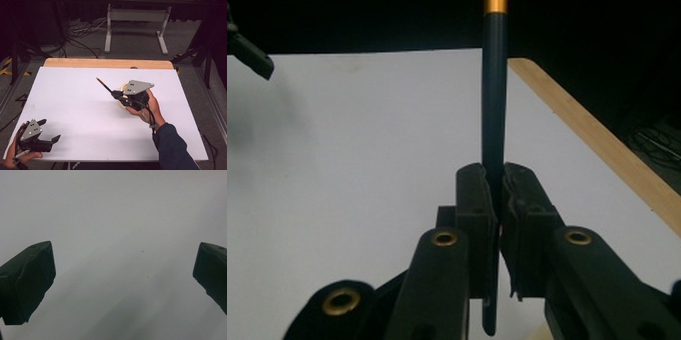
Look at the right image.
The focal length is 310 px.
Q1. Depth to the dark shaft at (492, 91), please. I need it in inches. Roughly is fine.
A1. 4 in

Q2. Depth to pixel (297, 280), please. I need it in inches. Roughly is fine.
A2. 10 in

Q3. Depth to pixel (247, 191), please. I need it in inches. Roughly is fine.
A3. 11 in

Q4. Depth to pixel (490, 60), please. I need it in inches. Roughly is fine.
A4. 4 in

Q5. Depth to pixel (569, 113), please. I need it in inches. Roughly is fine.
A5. 20 in

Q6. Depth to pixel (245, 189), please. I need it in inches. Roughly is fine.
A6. 11 in

